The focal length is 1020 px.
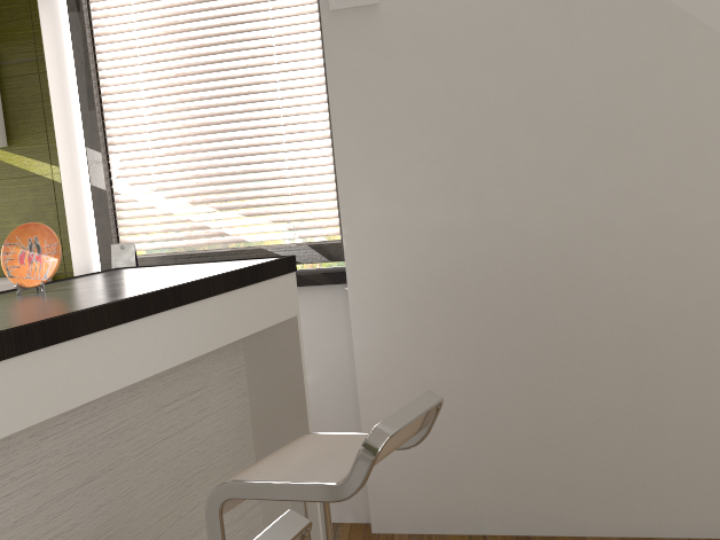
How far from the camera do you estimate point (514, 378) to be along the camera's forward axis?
12.0 ft

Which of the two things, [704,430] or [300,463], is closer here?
[300,463]

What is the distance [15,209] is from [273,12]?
10.2m

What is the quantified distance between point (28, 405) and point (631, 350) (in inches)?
86.8

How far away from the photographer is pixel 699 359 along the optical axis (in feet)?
11.3

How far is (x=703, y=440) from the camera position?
347 centimetres

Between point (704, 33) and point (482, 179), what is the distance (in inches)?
34.4

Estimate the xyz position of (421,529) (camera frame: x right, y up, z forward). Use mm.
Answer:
(234, -987, 3831)

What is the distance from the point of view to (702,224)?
3.39 m

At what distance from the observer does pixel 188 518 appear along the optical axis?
295 cm

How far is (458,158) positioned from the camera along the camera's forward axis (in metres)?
3.63

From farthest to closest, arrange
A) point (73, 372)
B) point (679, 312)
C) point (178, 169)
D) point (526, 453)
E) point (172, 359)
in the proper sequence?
point (178, 169), point (526, 453), point (679, 312), point (172, 359), point (73, 372)

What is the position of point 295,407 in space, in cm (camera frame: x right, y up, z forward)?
(-21, -45, 334)

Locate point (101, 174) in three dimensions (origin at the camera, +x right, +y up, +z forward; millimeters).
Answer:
(-1103, 405, 4388)

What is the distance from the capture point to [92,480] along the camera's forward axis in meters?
2.51

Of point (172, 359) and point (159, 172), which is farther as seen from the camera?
point (159, 172)

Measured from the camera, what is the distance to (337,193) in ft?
13.3

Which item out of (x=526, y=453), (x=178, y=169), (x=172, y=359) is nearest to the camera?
(x=172, y=359)

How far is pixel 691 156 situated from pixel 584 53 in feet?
1.65

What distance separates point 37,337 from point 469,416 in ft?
6.69

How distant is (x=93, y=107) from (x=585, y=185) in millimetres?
2128

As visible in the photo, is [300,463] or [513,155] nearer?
[300,463]

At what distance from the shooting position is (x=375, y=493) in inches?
152
